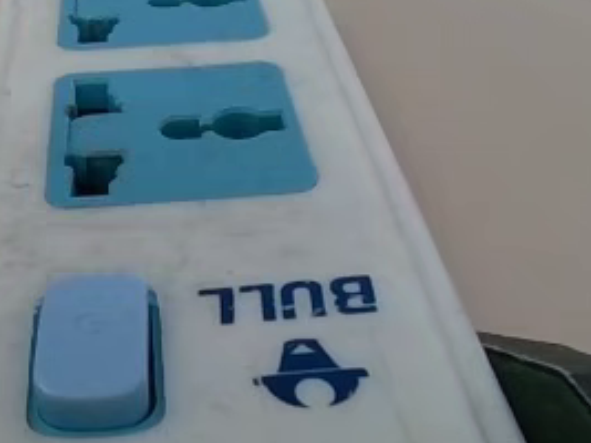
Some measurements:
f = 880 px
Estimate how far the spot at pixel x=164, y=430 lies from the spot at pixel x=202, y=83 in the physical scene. About 0.063 metres.
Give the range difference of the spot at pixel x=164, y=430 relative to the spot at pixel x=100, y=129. About -0.040 metres.
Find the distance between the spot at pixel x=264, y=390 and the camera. About 0.079 metres.
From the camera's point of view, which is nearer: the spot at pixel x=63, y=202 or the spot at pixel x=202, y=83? The spot at pixel x=63, y=202.
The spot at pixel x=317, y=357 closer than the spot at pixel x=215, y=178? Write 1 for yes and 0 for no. 1
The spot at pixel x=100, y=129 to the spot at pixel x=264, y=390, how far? About 0.050 metres.
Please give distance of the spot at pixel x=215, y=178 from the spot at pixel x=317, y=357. About 0.032 metres.
